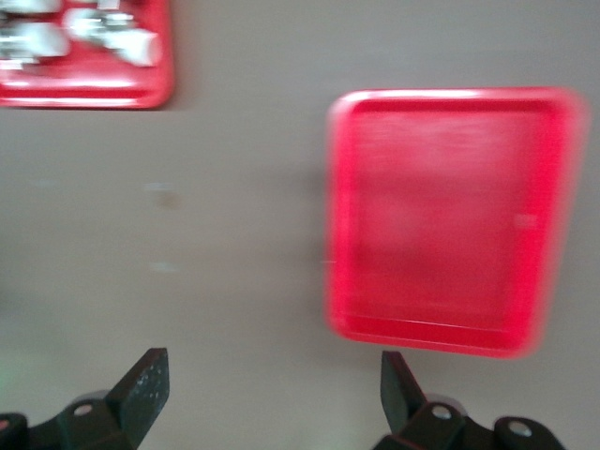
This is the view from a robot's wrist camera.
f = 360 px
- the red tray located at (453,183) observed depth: 0.45 m
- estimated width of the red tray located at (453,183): 0.28 m
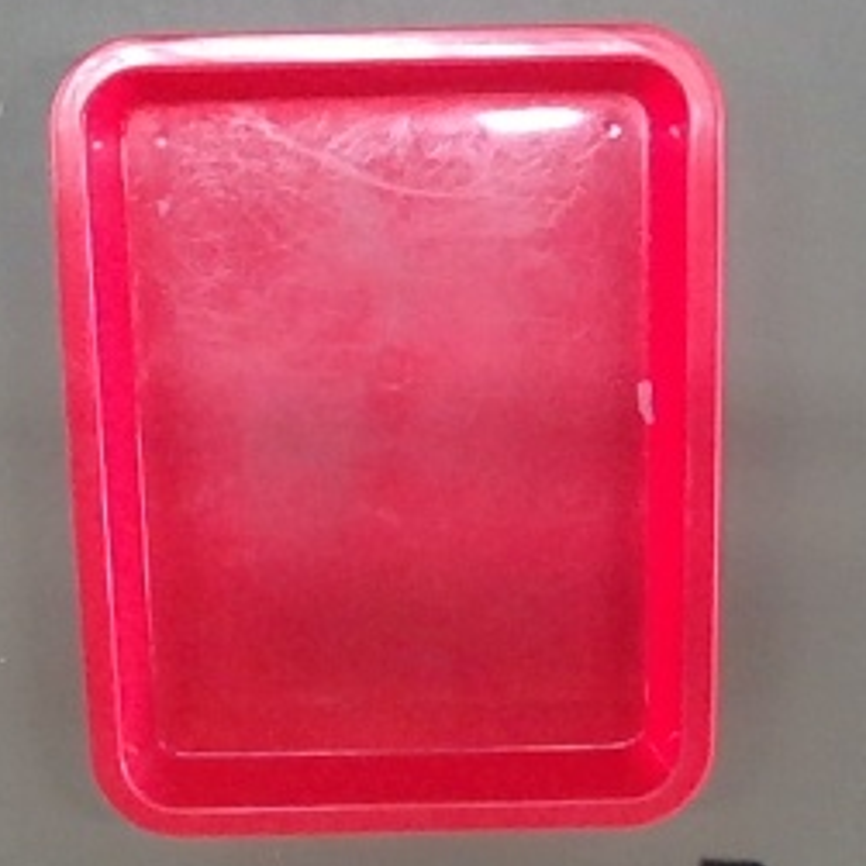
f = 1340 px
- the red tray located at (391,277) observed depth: 0.56 m
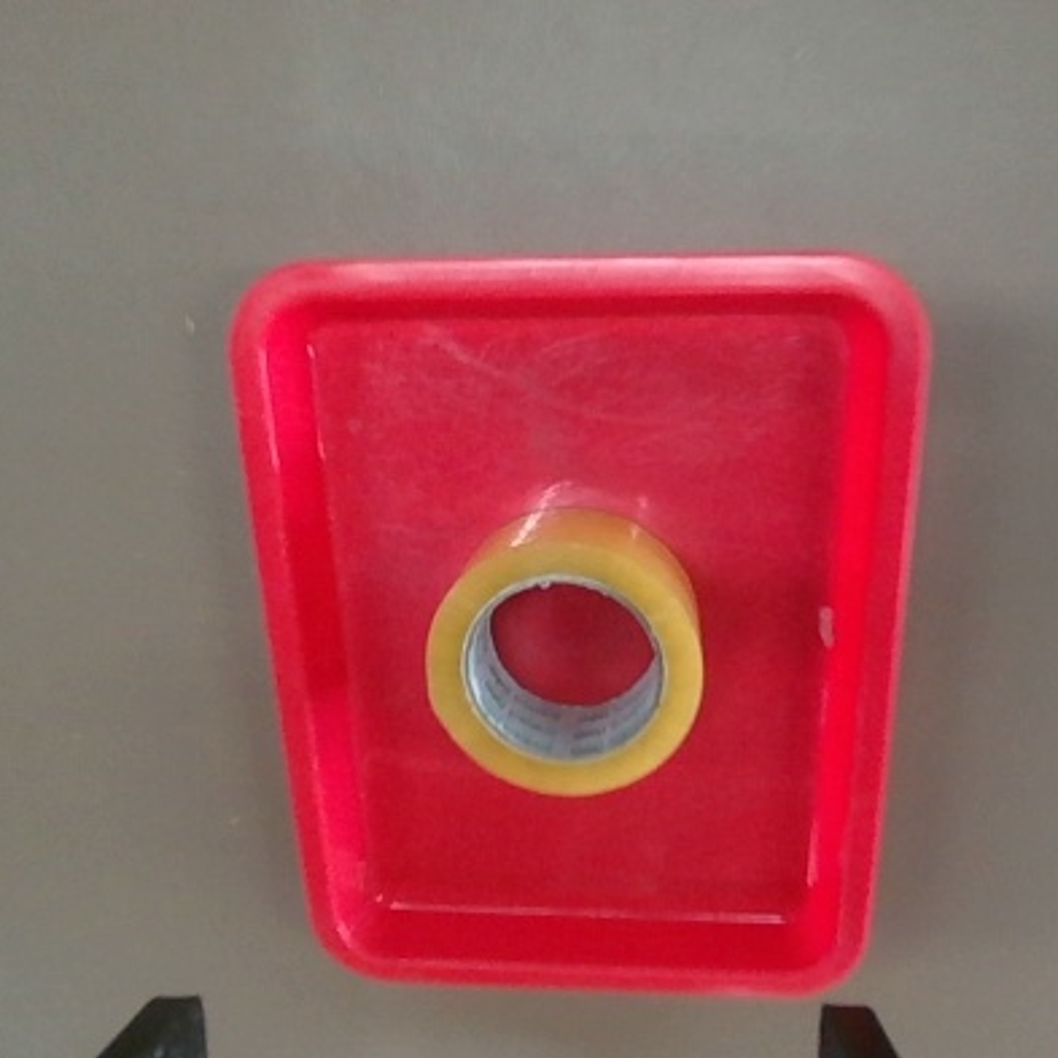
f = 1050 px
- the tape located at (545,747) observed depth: 0.44 m
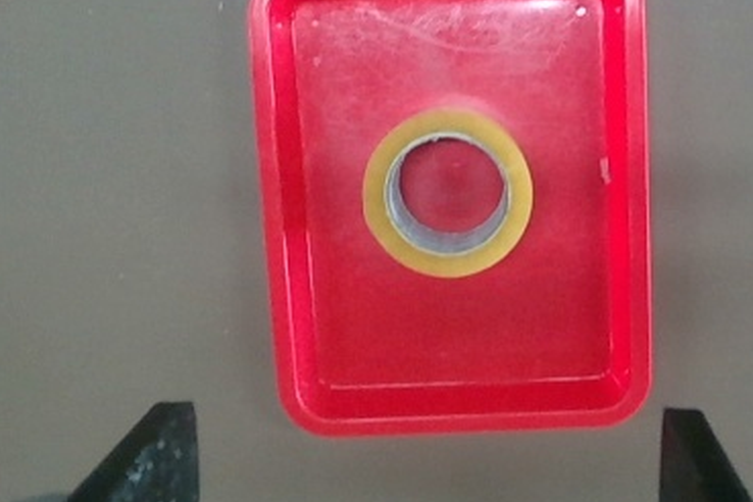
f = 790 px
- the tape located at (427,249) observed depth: 0.52 m
